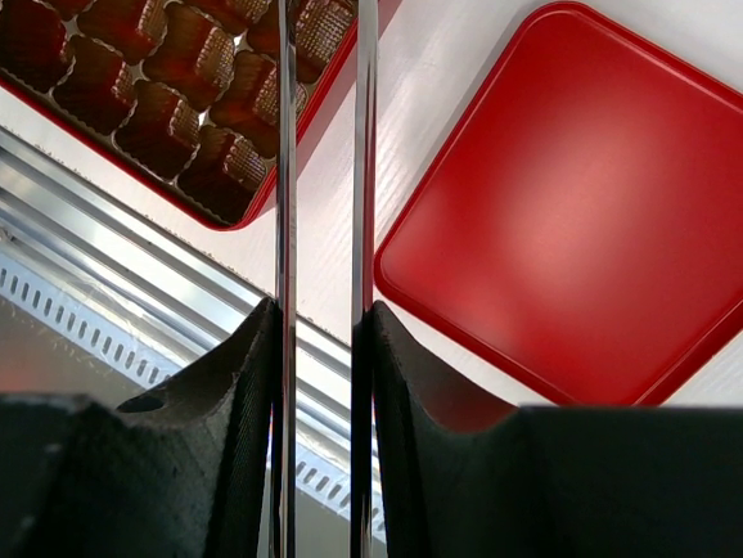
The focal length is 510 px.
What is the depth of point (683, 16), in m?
0.234
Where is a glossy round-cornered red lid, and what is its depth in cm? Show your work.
Pixel: (567, 239)
Endpoints: (508, 371), (696, 70)
Apparent span = sqrt((696 - 508)^2 + (371 - 70)^2) = 355 px
Real span ≈ 18.8 cm
Depth = focal length * real span / apparent span = 510 * 18.8 / 355 = 27.0 cm
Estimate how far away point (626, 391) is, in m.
0.297
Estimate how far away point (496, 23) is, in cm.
25.4
